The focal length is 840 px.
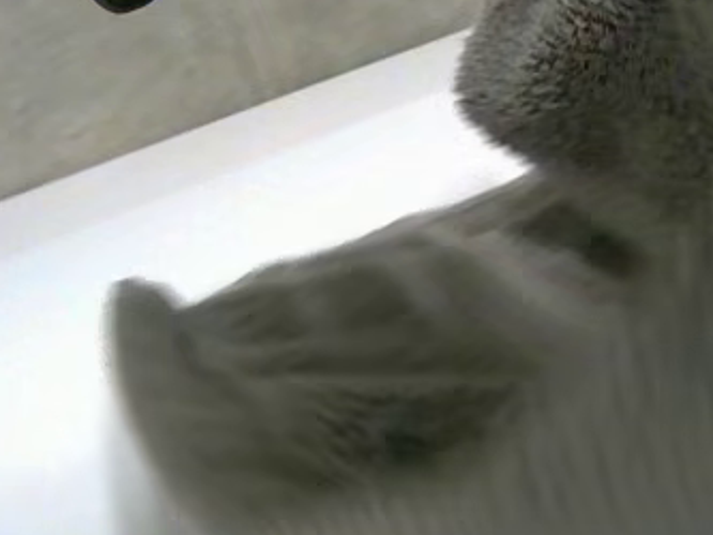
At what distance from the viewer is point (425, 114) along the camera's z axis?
46.6 cm

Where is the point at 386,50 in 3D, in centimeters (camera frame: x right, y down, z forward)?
(2.3, -16.4, 62.6)

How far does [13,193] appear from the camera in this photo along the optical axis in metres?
0.576

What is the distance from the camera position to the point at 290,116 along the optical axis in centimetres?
55.0

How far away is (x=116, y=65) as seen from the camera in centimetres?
57.2

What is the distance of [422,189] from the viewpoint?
0.361 m

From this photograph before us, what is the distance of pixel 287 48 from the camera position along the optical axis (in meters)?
0.604

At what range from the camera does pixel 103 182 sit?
53.4 cm

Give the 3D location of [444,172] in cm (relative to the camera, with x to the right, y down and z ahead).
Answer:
(4.0, -4.3, 37.2)

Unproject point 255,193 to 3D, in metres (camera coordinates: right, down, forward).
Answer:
(-0.049, -0.037, 0.424)

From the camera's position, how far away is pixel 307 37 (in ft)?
1.987

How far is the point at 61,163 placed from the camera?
0.579m
